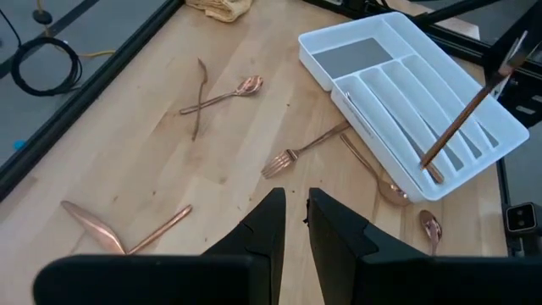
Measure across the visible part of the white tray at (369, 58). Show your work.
Actual span ≈ 39.4 cm
Edge pixels: (356, 21), (475, 174)
Apparent span = √((475 - 356)² + (174 - 21)²) = 194 px
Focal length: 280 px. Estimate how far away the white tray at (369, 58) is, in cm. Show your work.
Depth = focal length · actual span / apparent span = 280 · 39.4 / 194 = 56.9 cm
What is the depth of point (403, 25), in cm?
61.8
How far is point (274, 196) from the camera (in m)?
0.097
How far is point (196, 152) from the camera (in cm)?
43.5
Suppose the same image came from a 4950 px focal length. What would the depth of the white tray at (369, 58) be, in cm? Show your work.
Depth = focal length · actual span / apparent span = 4950 · 39.4 / 194 = 1005.3 cm
